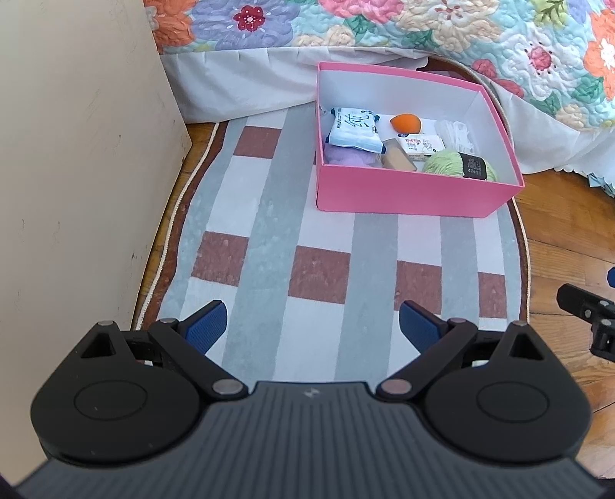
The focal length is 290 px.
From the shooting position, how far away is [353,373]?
31.6cm

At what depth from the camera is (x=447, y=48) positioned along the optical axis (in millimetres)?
353

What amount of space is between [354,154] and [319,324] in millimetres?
238

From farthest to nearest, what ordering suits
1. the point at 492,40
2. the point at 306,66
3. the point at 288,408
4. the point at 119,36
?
the point at 306,66 > the point at 492,40 > the point at 119,36 > the point at 288,408

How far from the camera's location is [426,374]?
2.50 inches

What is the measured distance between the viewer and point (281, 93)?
0.46 meters

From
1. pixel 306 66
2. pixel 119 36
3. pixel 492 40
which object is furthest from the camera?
pixel 306 66

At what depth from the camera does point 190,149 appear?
1.475 ft

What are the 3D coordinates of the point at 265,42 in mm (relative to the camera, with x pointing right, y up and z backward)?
(-70, 313, -378)

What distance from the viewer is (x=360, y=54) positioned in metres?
0.42

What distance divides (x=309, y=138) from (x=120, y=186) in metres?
0.30

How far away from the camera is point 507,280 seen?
14.60 inches

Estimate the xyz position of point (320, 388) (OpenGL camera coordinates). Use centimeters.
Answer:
(0.3, -3.5, -6.1)

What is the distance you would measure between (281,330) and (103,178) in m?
0.27

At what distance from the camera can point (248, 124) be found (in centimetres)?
47.0

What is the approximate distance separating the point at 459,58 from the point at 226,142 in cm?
42.7

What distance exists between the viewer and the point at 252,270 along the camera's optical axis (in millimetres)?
365

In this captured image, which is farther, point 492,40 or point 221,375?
point 492,40

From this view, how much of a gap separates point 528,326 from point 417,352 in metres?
0.28

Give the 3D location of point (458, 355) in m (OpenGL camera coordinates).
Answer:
(0.045, -0.035, -0.072)

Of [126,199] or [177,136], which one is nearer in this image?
[126,199]

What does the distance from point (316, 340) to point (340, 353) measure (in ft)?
0.11

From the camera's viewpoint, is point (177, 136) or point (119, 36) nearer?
point (119, 36)
